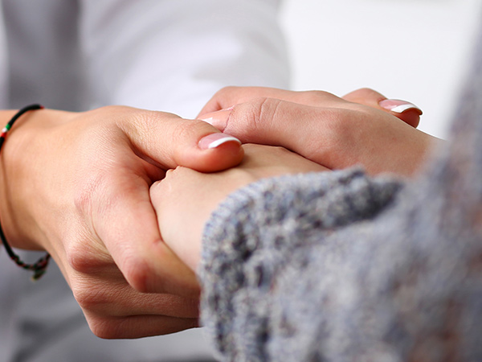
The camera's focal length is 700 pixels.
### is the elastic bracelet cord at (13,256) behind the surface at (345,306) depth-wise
Yep.

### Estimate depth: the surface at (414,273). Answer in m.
Looks like 0.15 m.

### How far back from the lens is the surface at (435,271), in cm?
14 cm, roughly.

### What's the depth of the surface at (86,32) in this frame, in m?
That's 0.42 m.

